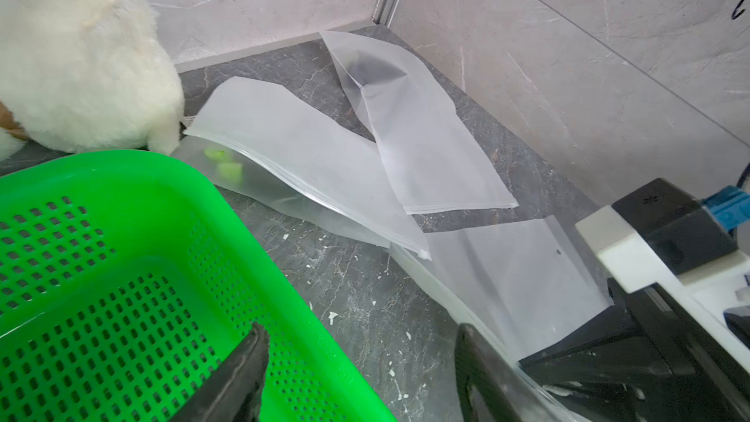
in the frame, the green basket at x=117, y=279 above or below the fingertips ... above
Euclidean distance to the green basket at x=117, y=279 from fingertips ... 25 cm
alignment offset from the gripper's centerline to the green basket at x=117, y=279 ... left: 20 cm; down: 8 cm
